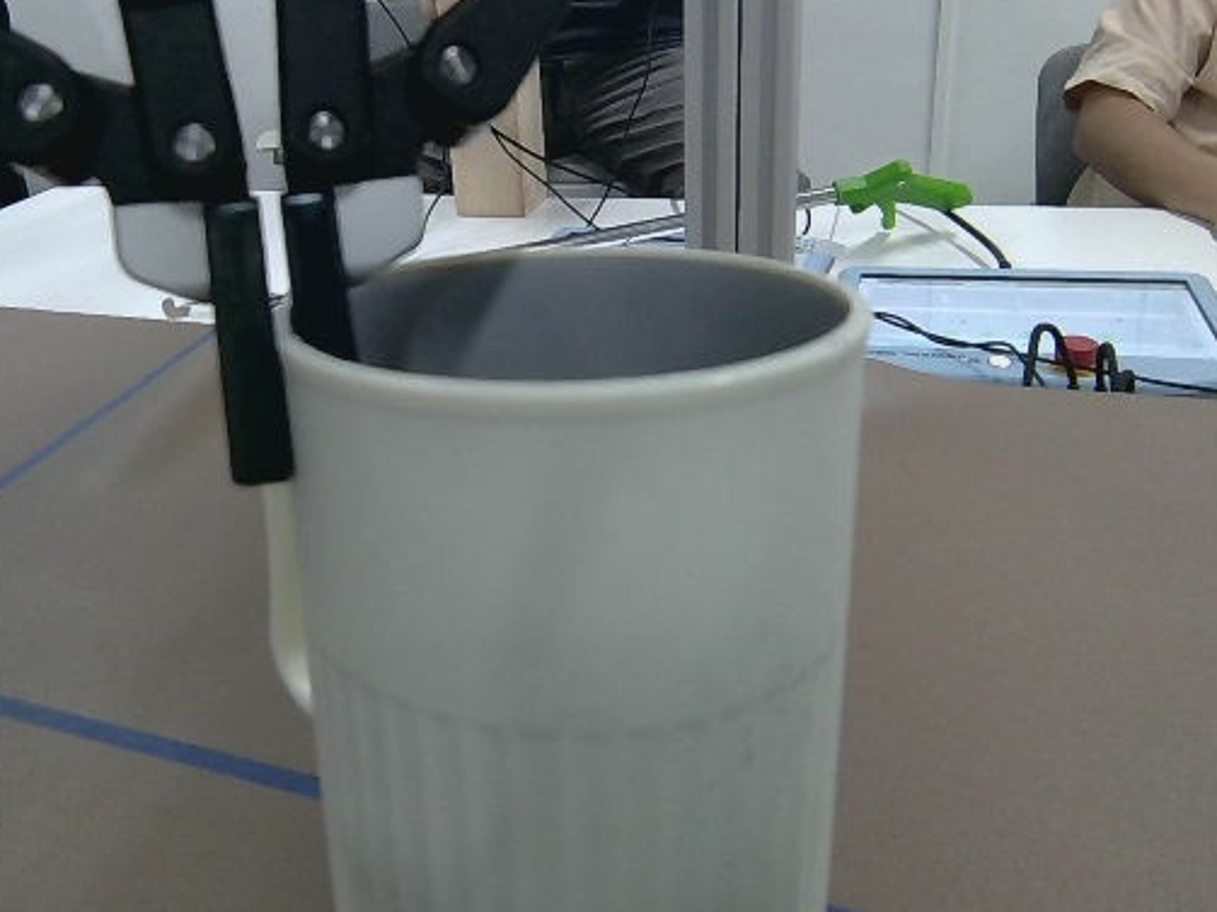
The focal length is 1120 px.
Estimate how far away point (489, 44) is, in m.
0.154
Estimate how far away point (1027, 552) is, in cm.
51.4
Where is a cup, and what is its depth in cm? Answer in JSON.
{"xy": [572, 550], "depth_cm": 12.8}
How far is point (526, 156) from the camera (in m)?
1.388
